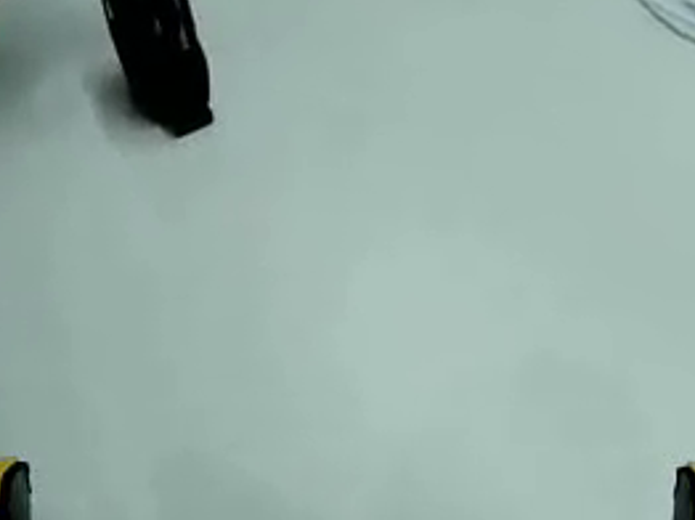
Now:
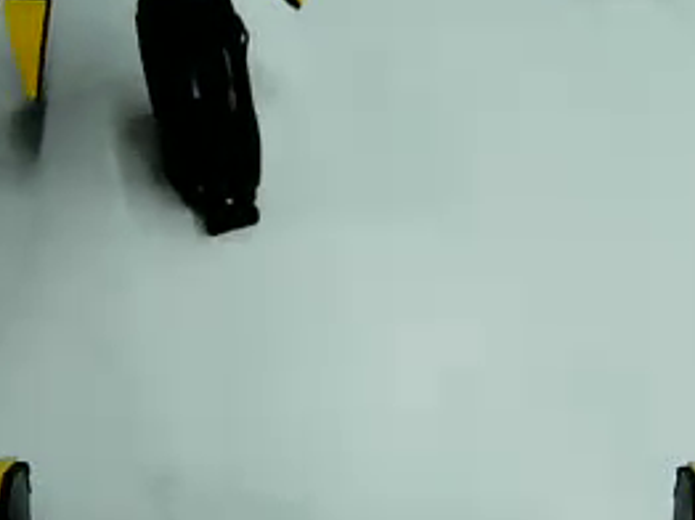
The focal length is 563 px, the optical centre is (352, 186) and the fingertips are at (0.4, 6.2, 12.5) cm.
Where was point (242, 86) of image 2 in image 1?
[189, 24]
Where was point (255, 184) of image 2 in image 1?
[208, 100]
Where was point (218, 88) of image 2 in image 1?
[173, 26]
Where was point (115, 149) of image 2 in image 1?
[90, 99]
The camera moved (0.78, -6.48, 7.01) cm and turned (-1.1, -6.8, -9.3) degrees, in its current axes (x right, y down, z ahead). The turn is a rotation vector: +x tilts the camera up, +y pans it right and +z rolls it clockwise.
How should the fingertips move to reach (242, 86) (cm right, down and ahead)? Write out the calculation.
In image 1: (189, 24)
Lens distortion: too large to triangulate
Depth ≈ 24.7 cm
Right of the camera = (x − centre x) × depth ÷ focal length = (242 − 352) × 24.7 ÷ 563 = -4.8 cm
Down from the camera = (y − centre y) × depth ÷ focal length = (86 − 186) × 24.7 ÷ 563 = -4.4 cm
From the fingertips = (right, down, depth) − fingertips = (-4.8, -4.4, 24.7) − (0.4, 6.2, 12.5) = (-5.2, -10.6, 12.2) cm
Between the fingers? no
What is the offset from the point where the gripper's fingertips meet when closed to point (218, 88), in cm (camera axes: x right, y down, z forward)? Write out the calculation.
In image 1: (173, 26)
Lens distortion: too large to triangulate
Depth ≈ 24.1 cm
Right of the camera ≈ -5.9 cm
Down from the camera ≈ -4.3 cm
From the fingertips = (right, down, depth) − fingertips = (-5.9, -4.3, 24.1) − (0.4, 6.2, 12.5) = (-6.3, -10.5, 11.6) cm
Between the fingers? no
